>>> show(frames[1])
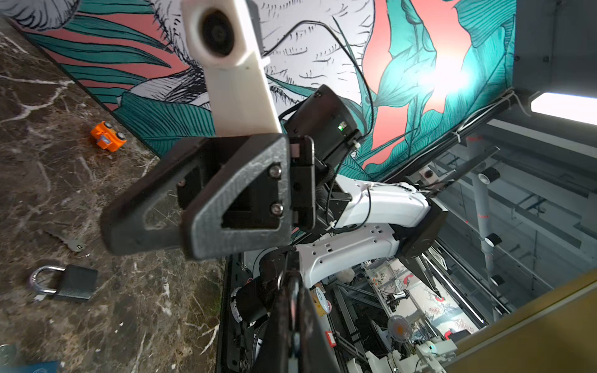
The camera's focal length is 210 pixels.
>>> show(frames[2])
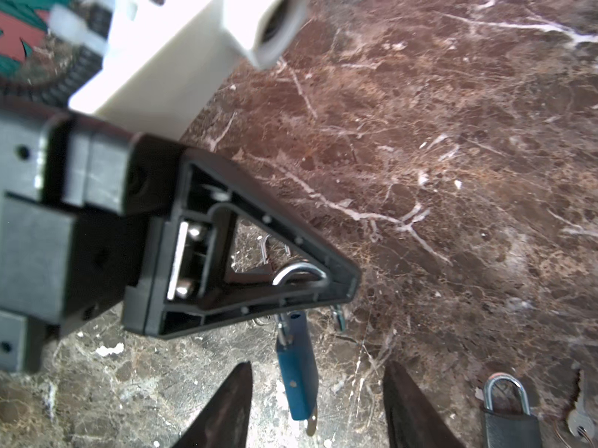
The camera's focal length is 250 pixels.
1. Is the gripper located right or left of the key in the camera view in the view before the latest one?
right
